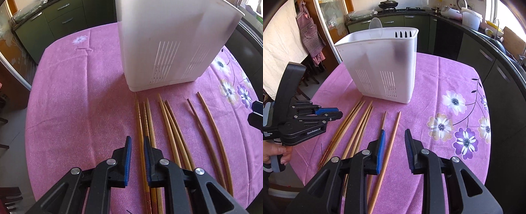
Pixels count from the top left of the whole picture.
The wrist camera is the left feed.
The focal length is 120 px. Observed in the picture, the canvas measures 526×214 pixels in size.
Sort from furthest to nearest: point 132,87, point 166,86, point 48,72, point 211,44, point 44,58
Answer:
1. point 44,58
2. point 48,72
3. point 166,86
4. point 132,87
5. point 211,44

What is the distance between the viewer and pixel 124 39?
0.092 meters

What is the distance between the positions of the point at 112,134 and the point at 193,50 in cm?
15.1

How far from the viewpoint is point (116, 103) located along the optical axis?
173 millimetres

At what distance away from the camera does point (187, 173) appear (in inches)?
2.59

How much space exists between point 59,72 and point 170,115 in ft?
0.770

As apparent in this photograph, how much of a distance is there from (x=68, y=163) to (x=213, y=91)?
0.281m

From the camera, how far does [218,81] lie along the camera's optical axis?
0.194 metres

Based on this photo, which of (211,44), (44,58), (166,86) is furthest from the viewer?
(44,58)

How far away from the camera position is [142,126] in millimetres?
158

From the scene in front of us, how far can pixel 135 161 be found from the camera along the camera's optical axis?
0.459 feet

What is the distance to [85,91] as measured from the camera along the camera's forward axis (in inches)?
7.19

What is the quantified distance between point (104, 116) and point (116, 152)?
7.9 cm

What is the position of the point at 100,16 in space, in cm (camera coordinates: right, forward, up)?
(-44.4, 119.0, 124.4)

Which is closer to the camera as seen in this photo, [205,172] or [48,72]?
[205,172]

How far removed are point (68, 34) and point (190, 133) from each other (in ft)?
5.557

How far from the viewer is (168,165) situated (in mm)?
71

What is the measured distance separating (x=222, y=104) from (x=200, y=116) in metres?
0.066

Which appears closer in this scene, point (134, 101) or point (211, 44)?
point (211, 44)

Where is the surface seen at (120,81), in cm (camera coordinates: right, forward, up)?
(-1.8, 18.9, 4.3)

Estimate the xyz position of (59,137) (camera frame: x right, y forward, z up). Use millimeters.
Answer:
(-114, 151, -47)

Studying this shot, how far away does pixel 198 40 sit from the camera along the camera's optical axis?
0.306ft

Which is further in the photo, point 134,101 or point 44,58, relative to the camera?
point 44,58
